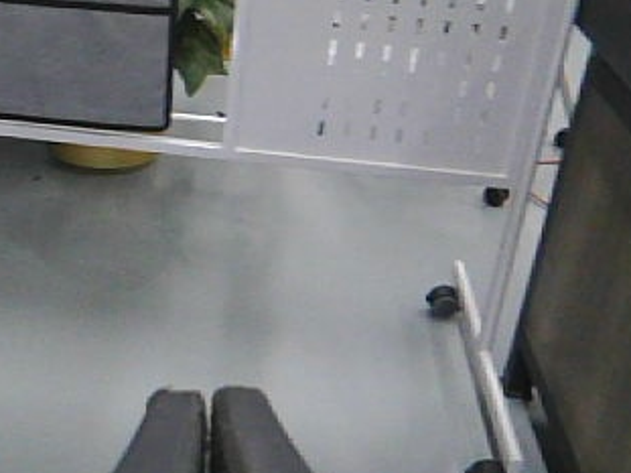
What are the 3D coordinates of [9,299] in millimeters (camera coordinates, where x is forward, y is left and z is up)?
(1862, 581, -121)

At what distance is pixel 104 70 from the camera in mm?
1469

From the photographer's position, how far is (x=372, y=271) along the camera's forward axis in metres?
2.033

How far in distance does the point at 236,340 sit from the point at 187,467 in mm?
1669

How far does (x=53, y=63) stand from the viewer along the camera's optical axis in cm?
146.4

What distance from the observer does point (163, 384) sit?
5.576 ft

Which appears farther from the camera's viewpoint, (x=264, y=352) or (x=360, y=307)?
(x=360, y=307)

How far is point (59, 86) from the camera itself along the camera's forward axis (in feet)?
4.868

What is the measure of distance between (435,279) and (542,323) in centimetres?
39.6

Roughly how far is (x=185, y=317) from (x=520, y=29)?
75.9 centimetres

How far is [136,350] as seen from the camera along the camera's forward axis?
1777mm

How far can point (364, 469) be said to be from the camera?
1.502m

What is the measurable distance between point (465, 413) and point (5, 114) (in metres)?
0.877

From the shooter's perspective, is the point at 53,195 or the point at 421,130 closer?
the point at 421,130

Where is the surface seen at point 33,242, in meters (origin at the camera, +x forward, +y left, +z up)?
(2.069, 0.594, -0.014)

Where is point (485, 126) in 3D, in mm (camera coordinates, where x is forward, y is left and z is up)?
(1489, -244, 159)

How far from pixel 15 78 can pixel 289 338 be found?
0.659m

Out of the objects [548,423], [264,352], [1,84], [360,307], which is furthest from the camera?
[360,307]

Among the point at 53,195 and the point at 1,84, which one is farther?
the point at 53,195

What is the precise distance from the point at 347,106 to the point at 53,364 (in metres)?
0.685

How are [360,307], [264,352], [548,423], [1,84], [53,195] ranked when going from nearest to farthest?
[1,84], [548,423], [264,352], [360,307], [53,195]

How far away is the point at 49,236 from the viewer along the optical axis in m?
2.105

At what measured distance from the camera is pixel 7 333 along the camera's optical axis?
176.2cm
